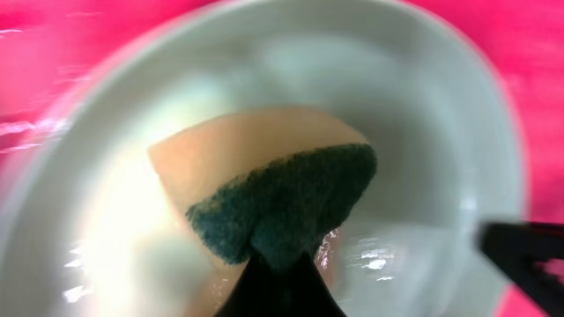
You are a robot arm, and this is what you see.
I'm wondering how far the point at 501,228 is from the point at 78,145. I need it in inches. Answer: Around 6.3 in
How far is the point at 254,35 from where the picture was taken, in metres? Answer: Around 0.084 m
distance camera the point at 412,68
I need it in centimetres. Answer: Around 11.0 cm
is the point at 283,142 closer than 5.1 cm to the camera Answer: No
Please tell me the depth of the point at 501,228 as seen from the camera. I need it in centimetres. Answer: Around 12.2 cm
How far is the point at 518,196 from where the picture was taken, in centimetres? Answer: Around 15.8 cm
